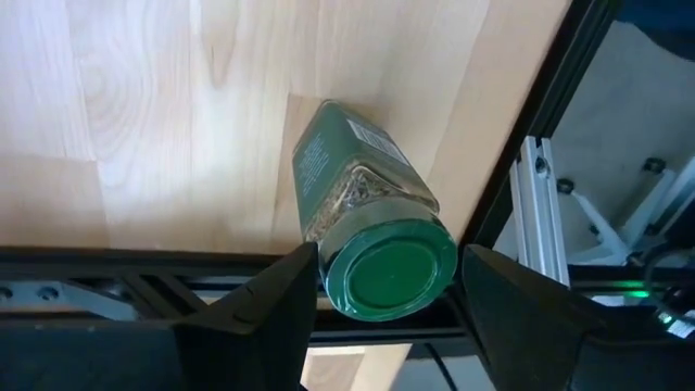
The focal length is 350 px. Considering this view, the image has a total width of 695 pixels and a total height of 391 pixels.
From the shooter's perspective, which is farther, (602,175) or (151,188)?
(602,175)

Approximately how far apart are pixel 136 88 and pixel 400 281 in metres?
0.15

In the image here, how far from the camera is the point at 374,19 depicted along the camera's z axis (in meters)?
0.17

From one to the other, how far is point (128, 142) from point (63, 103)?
0.03 m

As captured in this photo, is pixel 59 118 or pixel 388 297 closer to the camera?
pixel 388 297

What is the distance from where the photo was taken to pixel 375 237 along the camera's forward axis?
10.8 centimetres

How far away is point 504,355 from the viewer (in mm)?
81

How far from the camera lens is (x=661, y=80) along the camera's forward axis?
3.895 feet

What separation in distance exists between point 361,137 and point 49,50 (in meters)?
0.14

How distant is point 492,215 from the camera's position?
249mm

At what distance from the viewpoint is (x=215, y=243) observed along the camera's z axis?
0.727 ft

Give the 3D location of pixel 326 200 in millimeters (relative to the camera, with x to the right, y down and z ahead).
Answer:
(-9, 0, 133)

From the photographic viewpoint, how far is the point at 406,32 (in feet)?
0.58

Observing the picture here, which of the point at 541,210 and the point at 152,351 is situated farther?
the point at 541,210

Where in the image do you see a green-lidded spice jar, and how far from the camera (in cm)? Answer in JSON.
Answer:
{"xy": [364, 206], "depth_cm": 11.6}

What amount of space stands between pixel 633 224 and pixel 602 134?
20.16 inches

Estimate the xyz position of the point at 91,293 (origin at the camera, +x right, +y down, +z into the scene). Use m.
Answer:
(-0.138, 0.050, 0.186)

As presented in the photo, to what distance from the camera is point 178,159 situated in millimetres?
187
